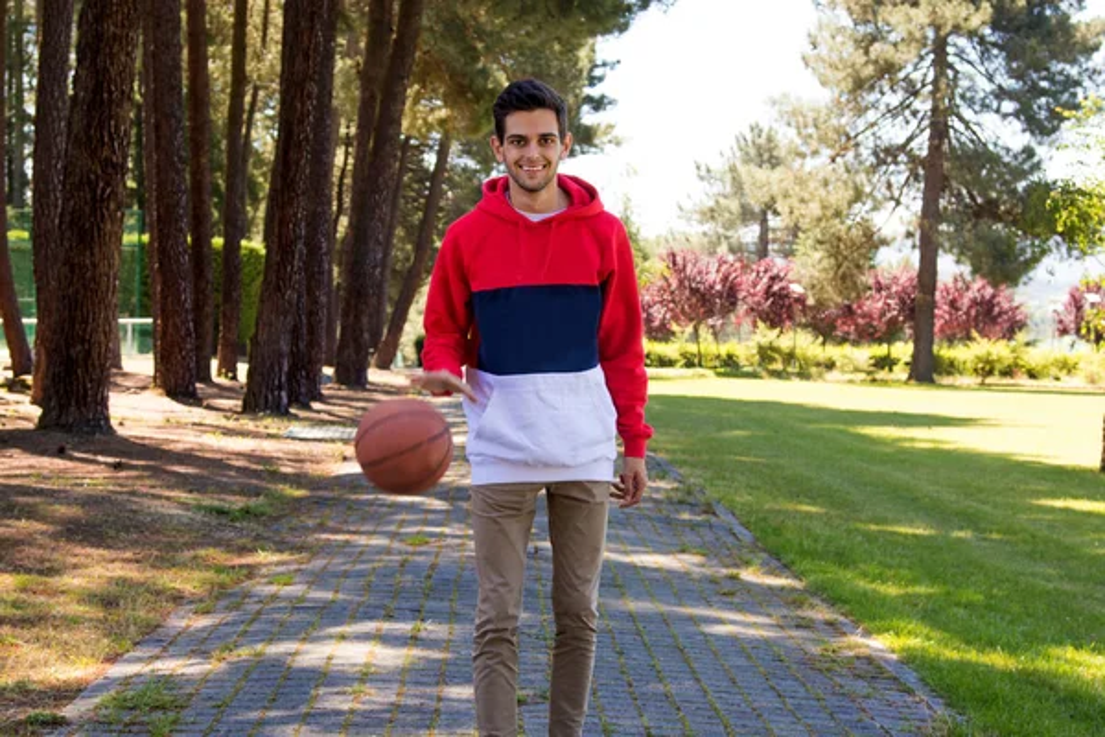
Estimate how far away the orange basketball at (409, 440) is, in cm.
448.0
